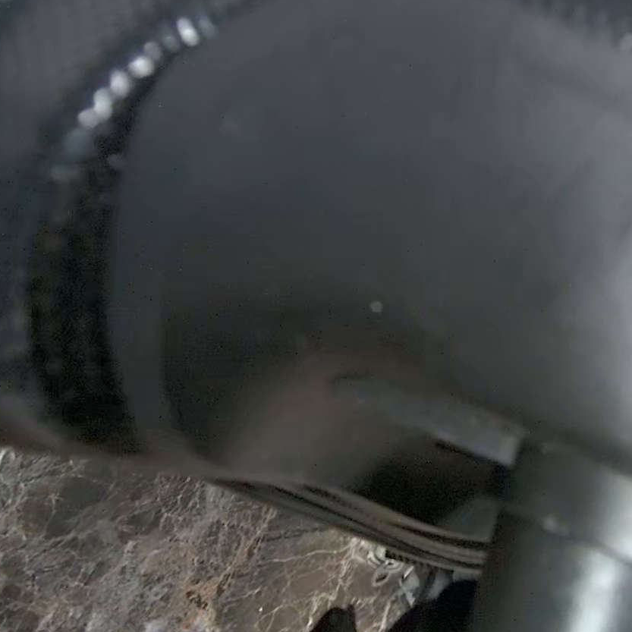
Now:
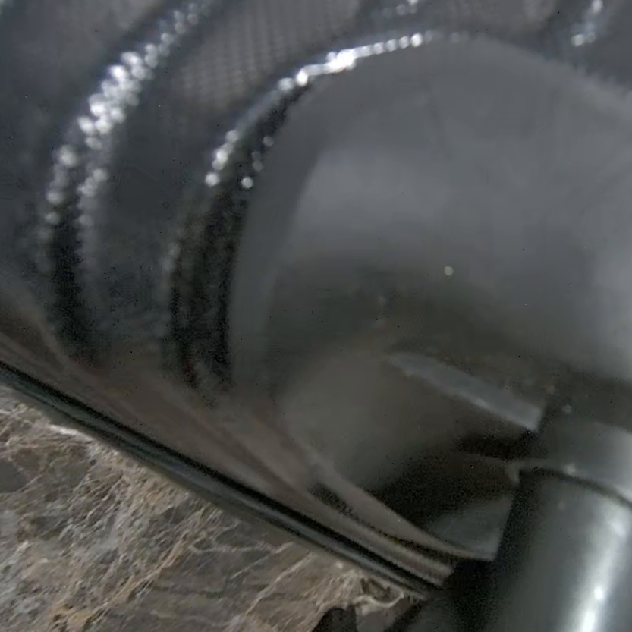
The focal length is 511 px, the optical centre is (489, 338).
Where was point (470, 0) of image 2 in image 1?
moved
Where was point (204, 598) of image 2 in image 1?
[317, 533]
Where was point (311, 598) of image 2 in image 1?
hidden
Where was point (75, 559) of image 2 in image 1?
[183, 541]
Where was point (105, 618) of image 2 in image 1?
[234, 580]
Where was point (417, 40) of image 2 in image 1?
moved
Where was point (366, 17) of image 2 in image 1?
moved
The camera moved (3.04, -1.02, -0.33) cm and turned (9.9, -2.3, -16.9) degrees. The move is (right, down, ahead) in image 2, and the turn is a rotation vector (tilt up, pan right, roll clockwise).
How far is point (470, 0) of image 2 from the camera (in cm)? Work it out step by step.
Match in image 1: it moved, so can't triangulate
Depth by eye ≈ 4.7 cm
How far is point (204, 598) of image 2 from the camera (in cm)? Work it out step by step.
Match in image 1: (317, 533)
Lens distortion: small, but non-square pixels can throw off triangulation
Depth by eye ≈ 23.5 cm
